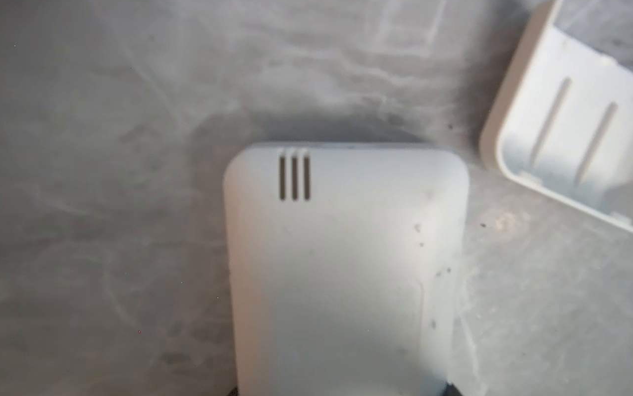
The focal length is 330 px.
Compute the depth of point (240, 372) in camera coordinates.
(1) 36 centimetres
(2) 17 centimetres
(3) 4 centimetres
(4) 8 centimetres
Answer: 4
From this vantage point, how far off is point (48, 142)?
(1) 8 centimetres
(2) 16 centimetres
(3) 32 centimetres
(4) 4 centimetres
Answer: 1
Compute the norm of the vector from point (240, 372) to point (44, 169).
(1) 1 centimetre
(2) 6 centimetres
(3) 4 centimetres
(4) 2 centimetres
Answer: 2
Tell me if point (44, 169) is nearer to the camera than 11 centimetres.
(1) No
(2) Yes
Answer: 2
